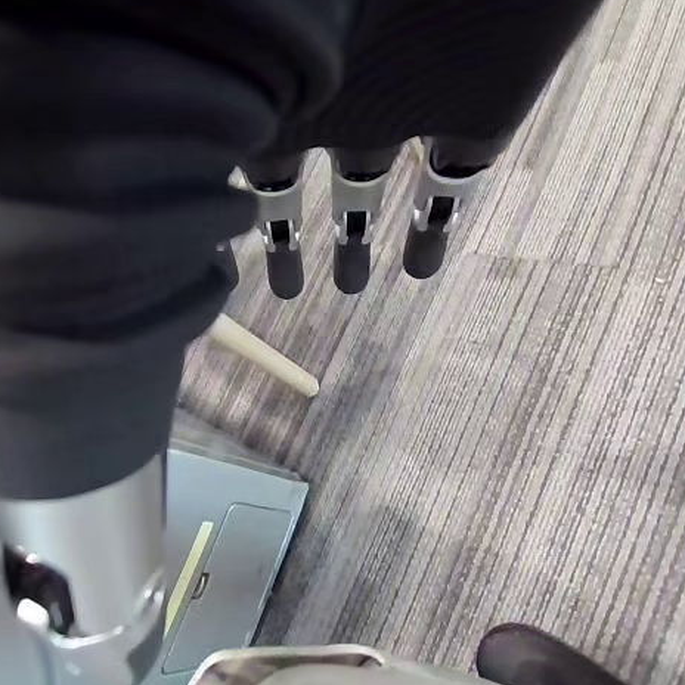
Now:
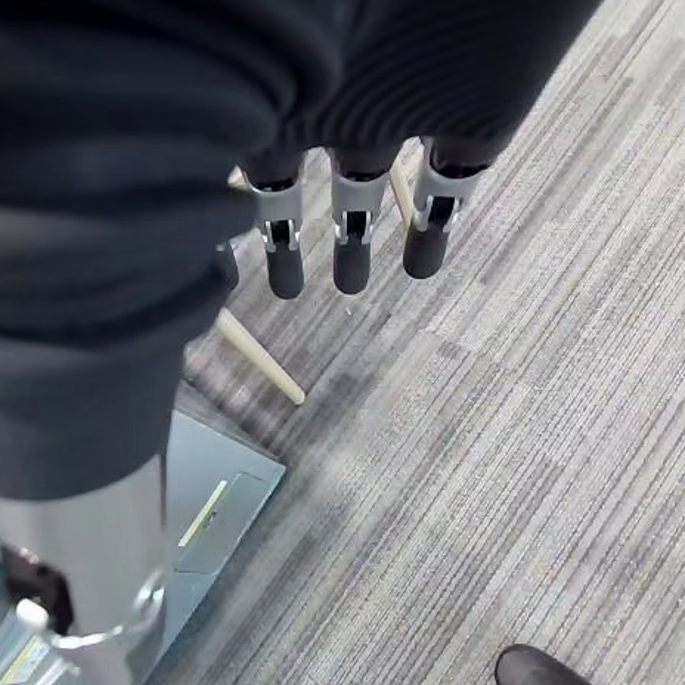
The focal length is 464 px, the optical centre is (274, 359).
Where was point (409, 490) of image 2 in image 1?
[498, 482]
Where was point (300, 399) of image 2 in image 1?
[314, 389]
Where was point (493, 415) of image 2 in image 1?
[600, 340]
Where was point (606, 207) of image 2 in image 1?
[673, 23]
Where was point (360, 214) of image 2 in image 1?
on the gripper
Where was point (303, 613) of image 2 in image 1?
out of view
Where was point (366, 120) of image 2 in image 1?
on the gripper
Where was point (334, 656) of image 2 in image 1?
out of view
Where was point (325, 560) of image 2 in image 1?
[393, 613]
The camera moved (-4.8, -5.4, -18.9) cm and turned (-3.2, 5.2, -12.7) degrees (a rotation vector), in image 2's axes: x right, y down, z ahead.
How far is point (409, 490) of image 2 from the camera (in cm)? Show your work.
Match in image 1: (498, 482)
Lens distortion: small
Corrected for the turn = (498, 482) rotated by (3.2, -5.2, 12.7) degrees = (418, 490)
Disparity in x = 418 - 409 = 9 px, too small to triangulate
Estimated depth ≈ 59.6 cm
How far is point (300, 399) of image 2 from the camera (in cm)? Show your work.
Match in image 1: (314, 389)
Lens distortion: small
Corrected for the turn = (314, 389) rotated by (3.2, -5.2, 12.7) degrees = (267, 367)
Disparity in x = 267 - 300 = -33 px
Pixels from centre = 267 - 274 = -7 px
Depth = (focal length * move right - pixels from centre * move ahead) / disparity = (464 * (-4.8) - (-7) * (-18.9)) / (-33) = (-2227.2 - 132.3) / (-33) = -2359.5 / (-33) = 71.5 cm
